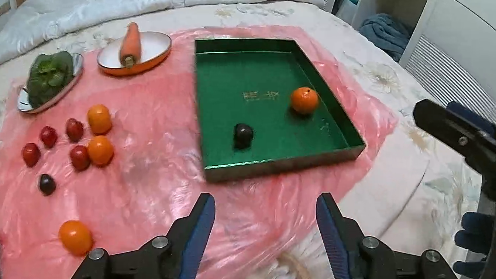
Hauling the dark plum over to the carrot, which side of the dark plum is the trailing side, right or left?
right
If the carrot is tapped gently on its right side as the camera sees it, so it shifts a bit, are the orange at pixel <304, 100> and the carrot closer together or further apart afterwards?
further apart
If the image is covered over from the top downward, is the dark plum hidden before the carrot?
no
